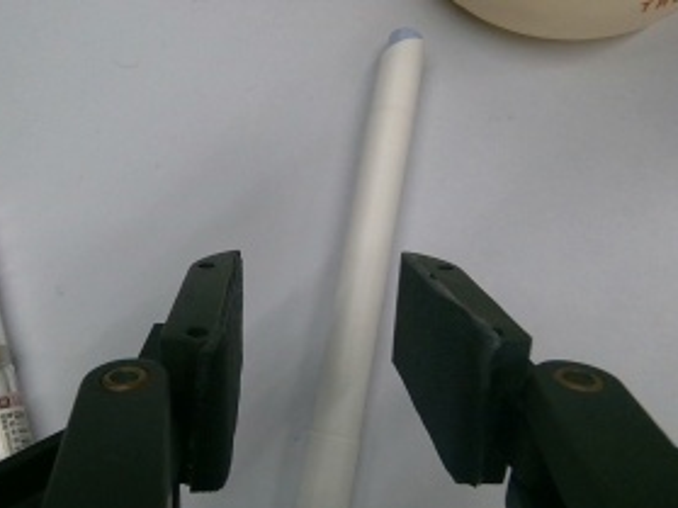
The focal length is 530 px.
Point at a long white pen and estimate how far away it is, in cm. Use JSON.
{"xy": [365, 280], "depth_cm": 14.7}
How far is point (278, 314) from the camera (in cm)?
14.7
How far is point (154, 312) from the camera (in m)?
0.148
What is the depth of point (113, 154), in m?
0.161
